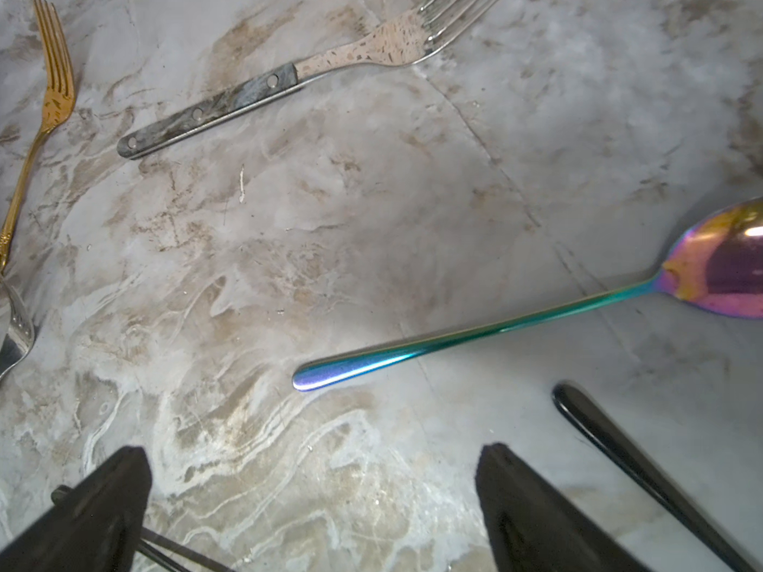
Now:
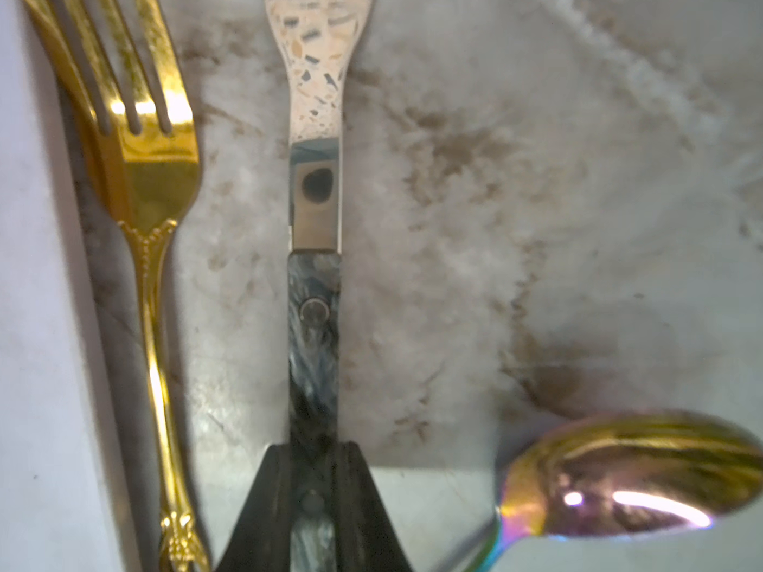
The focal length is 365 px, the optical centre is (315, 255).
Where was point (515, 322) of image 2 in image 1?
[742, 112]
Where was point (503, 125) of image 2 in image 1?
out of view
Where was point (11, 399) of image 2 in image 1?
[383, 148]
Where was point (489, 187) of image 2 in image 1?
[721, 27]
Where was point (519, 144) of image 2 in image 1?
[745, 2]
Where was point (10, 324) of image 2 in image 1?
[397, 104]
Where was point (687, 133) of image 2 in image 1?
out of view
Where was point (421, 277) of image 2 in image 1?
[667, 83]
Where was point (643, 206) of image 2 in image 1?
out of view
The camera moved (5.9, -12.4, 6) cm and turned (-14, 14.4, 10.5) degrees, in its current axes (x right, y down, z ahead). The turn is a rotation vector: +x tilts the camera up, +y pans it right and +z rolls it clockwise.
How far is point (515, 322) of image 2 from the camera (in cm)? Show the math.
Match in image 1: (742, 112)
Lens distortion: small, but non-square pixels can throw off triangulation
Depth by eye: about 8.9 cm
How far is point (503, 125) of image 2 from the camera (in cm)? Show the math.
Match in image 1: out of view, so can't triangulate
Depth by eye: about 8.0 cm
